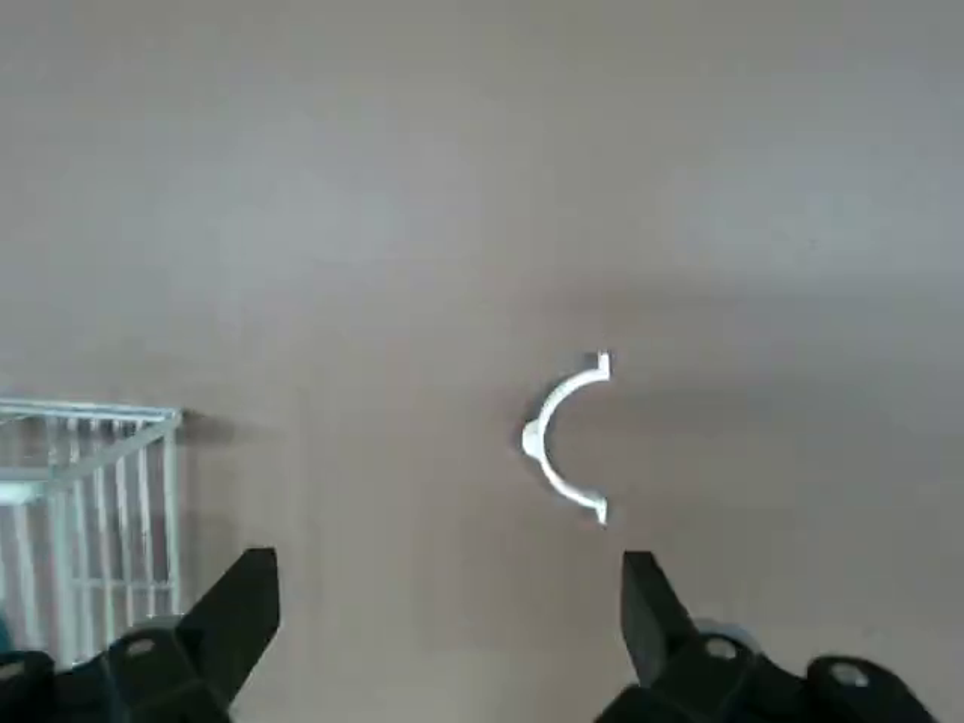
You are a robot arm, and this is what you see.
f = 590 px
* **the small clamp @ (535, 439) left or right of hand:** right
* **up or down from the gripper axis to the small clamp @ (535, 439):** down
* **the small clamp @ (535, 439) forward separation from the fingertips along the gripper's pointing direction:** 353mm
